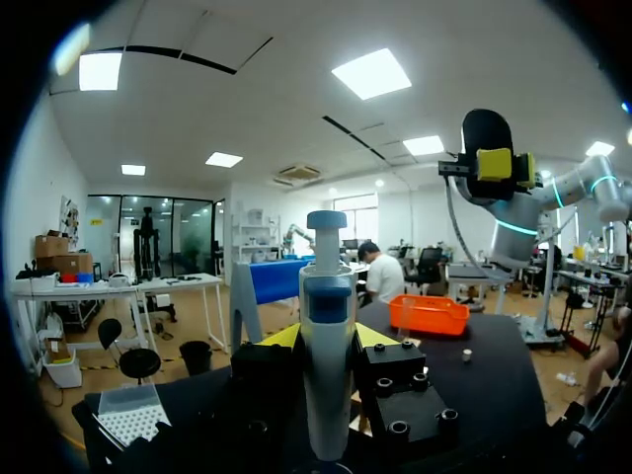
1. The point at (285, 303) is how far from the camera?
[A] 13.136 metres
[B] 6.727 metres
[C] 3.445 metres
[C]
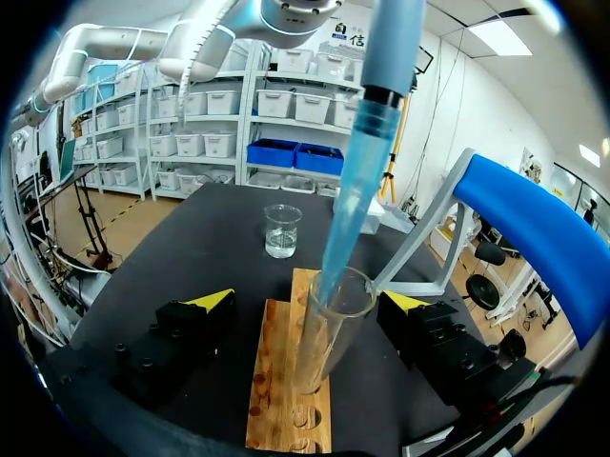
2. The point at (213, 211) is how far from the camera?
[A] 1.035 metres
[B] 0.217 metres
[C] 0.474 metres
[C]
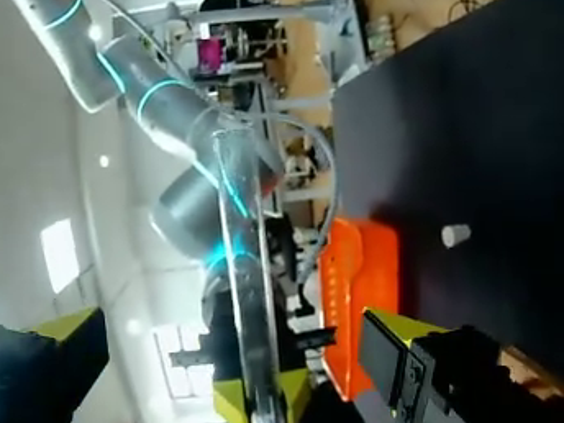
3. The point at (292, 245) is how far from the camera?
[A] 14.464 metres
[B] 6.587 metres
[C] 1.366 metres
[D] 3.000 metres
[D]
